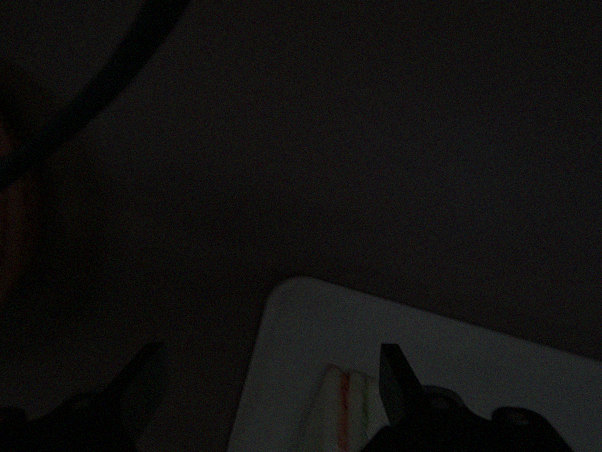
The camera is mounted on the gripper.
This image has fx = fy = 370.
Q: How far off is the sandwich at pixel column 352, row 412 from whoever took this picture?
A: 12.2 inches
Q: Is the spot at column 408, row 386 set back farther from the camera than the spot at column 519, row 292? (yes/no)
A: No
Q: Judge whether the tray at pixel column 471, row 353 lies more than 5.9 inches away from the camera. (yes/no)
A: Yes
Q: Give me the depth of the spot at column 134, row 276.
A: 13.2 inches
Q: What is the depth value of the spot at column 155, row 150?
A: 12.4 inches
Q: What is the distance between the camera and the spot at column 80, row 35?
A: 12.1 inches
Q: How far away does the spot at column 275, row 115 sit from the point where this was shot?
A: 11.9 inches
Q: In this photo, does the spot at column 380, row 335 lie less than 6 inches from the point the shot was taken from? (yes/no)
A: No
